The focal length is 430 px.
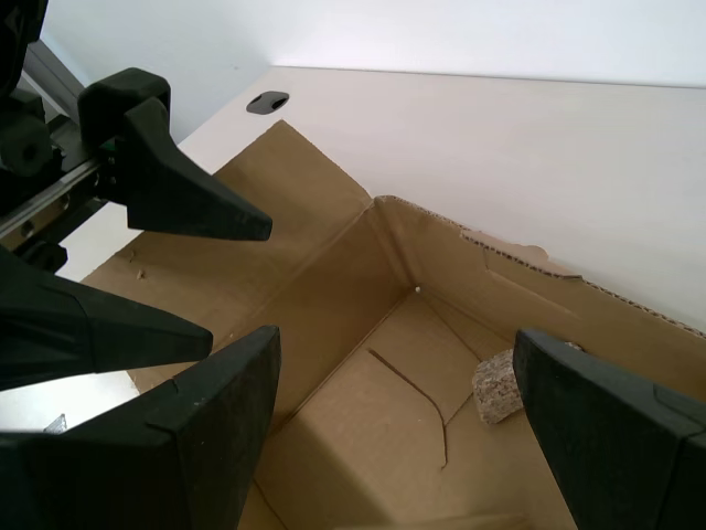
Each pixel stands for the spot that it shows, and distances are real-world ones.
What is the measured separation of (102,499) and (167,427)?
0.014 m

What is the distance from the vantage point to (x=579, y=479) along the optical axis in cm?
7.9

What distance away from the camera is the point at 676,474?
0.057m

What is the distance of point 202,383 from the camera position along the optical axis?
0.073 metres

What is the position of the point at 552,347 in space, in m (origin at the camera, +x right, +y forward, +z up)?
(0.041, 0.092, -0.017)

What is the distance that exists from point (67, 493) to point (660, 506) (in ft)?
0.243

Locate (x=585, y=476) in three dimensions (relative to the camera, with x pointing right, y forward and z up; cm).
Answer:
(4.1, 7.7, -3.8)

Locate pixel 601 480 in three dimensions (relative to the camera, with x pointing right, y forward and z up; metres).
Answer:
(0.041, 0.073, -0.036)

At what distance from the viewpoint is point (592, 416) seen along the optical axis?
74 mm

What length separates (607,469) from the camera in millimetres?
71

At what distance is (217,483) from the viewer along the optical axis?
0.071 meters

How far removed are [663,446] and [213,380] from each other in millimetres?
70

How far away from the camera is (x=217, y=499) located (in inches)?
2.83

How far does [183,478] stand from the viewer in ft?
0.199

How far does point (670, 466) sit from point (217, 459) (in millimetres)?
68

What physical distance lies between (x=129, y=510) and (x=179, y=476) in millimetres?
10

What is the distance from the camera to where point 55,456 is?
0.039m
